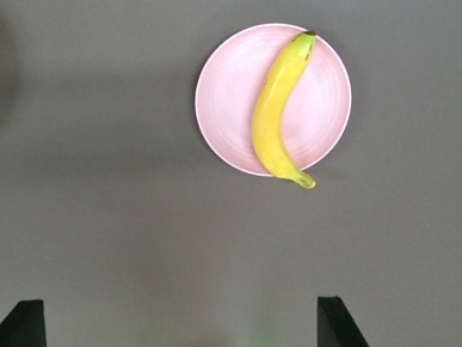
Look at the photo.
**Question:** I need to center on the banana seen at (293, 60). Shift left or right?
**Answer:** right

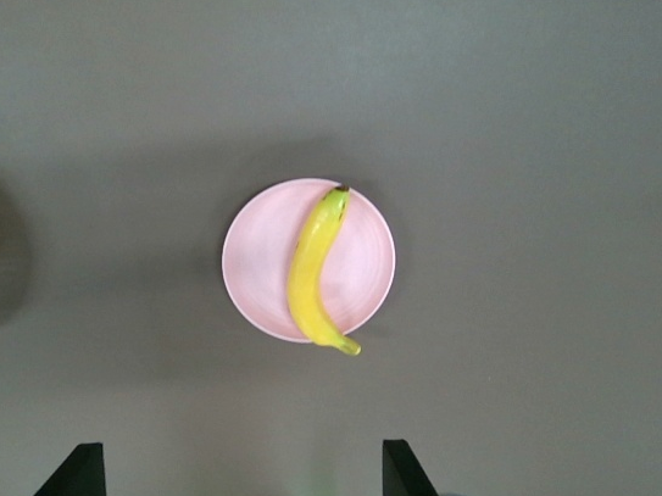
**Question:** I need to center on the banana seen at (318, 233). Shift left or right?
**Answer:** right

